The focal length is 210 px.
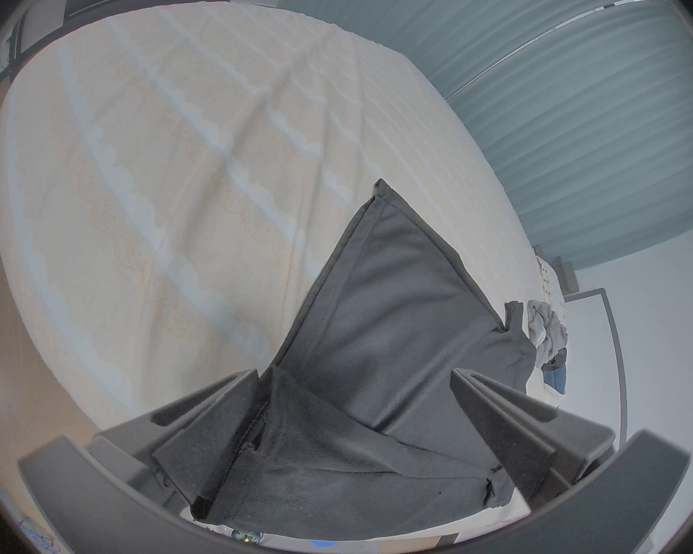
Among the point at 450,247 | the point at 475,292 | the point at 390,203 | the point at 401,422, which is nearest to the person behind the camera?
the point at 401,422

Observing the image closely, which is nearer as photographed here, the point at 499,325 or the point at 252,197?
the point at 252,197

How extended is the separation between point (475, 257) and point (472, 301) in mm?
111

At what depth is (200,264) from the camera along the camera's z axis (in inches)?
4.33

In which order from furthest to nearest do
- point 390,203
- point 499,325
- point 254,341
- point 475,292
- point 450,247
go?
1. point 499,325
2. point 475,292
3. point 450,247
4. point 390,203
5. point 254,341

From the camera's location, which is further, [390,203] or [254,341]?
[390,203]

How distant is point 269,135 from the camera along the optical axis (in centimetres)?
15.7

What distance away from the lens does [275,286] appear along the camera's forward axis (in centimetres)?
13.6

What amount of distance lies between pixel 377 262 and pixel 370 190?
3.32 inches

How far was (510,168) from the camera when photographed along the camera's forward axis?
108.0 centimetres

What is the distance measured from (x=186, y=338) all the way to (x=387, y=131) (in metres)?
0.354

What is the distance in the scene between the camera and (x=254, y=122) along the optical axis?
0.150 meters

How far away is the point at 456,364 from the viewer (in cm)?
22.3

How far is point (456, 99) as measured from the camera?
37.78 inches

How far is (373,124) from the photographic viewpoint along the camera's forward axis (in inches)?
10.35

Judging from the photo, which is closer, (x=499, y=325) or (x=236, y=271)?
(x=236, y=271)

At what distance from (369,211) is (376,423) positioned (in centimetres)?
18.7

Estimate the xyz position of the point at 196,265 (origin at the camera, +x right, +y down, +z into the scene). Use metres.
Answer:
(-0.089, -0.007, 0.108)

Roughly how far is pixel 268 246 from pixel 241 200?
0.039m

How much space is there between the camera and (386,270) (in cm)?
19.2

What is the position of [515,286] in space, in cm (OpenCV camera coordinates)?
(50.3, 3.0, 51.4)

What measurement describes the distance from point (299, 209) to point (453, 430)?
292 mm

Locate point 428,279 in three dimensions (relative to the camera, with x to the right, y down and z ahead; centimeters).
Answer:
(9.2, 0.3, 22.5)
